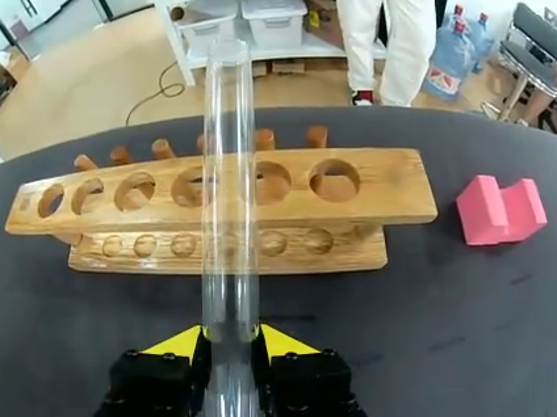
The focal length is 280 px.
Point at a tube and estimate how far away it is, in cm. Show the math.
Location: (231, 273)
Endpoints: (202, 265), (256, 265)
Size in the image = 256 - 202 = 54 px
Real size: about 1.9 cm
Depth = focal length * real size / size in the image = 280 * 1.9 / 54 = 9.9 cm
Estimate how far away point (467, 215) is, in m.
0.162
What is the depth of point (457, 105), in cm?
110.3
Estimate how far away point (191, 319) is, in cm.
18.0
